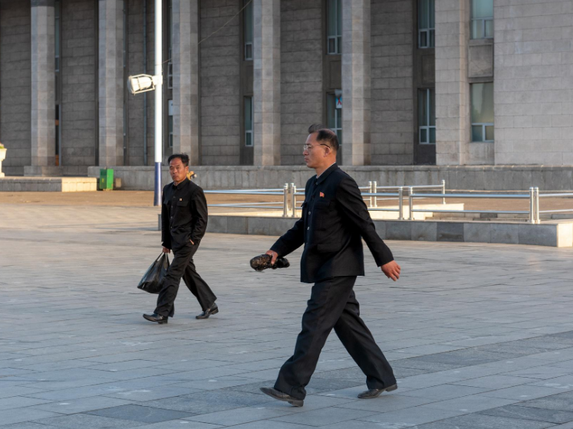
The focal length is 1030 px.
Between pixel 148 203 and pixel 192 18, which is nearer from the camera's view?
pixel 148 203

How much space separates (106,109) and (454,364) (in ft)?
144

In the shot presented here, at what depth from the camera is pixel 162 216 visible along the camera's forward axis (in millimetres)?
10605

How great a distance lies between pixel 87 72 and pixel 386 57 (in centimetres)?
1807

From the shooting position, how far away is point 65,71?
55.7 meters

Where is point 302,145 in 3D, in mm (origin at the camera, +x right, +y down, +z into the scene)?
(737, -3175, 47066)

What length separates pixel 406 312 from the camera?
1084 centimetres

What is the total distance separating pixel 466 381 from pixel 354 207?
1.56 m

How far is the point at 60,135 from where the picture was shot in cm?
5605

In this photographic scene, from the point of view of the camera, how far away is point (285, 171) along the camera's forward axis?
43.7m

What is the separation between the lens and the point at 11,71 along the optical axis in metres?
57.8

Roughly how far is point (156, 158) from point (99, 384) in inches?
1021

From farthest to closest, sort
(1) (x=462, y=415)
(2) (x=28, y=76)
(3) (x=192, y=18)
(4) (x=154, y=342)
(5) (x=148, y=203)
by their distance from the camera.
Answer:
(2) (x=28, y=76) → (3) (x=192, y=18) → (5) (x=148, y=203) → (4) (x=154, y=342) → (1) (x=462, y=415)

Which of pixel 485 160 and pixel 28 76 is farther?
pixel 28 76

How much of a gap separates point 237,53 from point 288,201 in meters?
27.7

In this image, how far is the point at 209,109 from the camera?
50361 millimetres

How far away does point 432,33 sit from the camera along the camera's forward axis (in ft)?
142

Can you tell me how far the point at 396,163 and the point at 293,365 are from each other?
1527 inches

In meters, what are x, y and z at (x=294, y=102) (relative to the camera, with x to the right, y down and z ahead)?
(0.39, -5.23, 47.91)

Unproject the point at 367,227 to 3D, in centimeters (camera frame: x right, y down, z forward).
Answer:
(53, 9, 673)

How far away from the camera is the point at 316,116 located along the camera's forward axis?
47.1 m

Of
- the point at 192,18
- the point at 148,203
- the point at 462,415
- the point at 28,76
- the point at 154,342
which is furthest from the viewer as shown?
the point at 28,76
